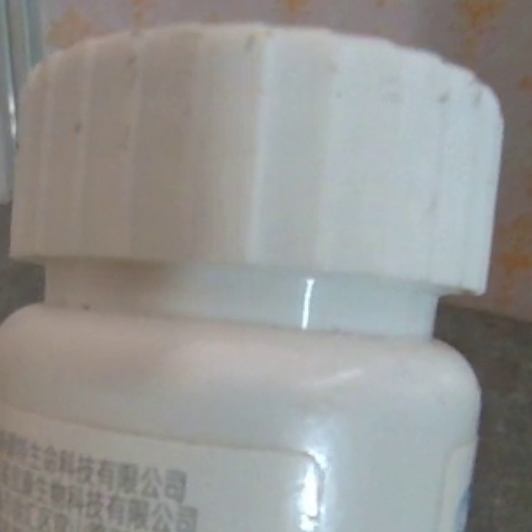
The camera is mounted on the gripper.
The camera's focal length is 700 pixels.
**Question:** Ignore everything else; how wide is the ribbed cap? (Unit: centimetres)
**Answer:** 1.7

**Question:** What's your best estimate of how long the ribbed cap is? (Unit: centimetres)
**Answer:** 4.3

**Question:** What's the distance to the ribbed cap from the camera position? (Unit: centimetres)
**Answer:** 5.0

